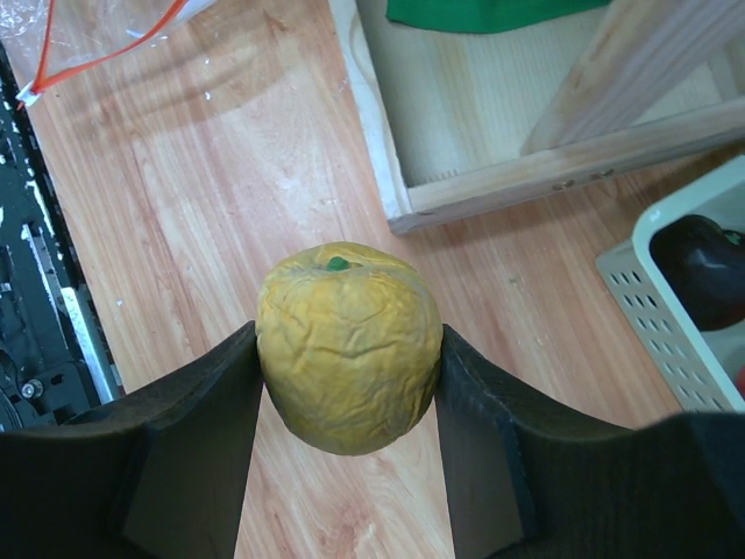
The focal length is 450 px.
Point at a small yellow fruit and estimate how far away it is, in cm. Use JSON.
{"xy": [350, 325], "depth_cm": 11.3}
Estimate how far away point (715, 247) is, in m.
0.230
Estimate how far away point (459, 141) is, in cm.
30.1
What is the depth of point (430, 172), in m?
0.301
